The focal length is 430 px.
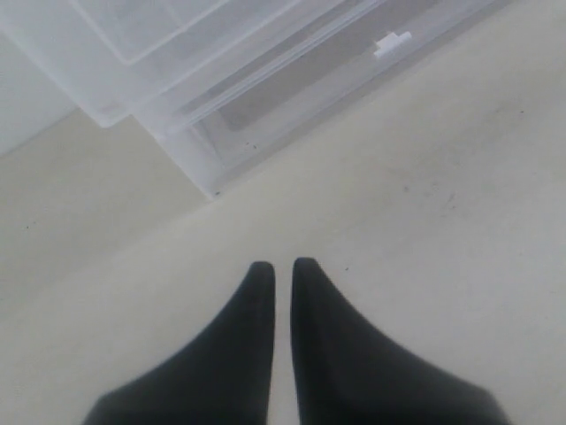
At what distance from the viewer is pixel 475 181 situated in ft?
0.903

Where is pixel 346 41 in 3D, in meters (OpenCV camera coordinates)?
(0.054, -0.126, 0.361)

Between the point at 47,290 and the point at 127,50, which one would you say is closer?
the point at 127,50

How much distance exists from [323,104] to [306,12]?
8.3 centimetres

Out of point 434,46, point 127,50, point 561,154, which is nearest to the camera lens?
point 127,50

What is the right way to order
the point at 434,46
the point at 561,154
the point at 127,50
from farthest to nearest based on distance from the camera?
1. the point at 434,46
2. the point at 561,154
3. the point at 127,50

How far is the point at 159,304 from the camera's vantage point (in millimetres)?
312

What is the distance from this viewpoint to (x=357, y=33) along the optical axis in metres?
0.350

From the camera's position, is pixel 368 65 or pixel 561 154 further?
pixel 368 65

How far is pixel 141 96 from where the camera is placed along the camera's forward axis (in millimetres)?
191

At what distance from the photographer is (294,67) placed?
405mm

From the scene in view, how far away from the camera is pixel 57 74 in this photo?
0.168m

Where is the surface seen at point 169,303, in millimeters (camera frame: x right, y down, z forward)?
(-79, 78, 310)

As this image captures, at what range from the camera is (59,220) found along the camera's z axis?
41.6 centimetres

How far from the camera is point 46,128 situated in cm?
54.0

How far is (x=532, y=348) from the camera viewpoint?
0.690 ft

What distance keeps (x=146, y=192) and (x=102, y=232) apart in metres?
0.050

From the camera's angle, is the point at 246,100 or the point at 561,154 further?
the point at 246,100

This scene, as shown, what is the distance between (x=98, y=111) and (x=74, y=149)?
0.339m

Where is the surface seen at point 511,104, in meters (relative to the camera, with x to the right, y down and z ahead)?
(0.157, -0.061, 0.299)

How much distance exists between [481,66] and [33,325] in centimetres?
39.9

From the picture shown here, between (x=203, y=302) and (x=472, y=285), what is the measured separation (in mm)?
171

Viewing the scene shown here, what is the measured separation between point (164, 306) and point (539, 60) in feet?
1.041
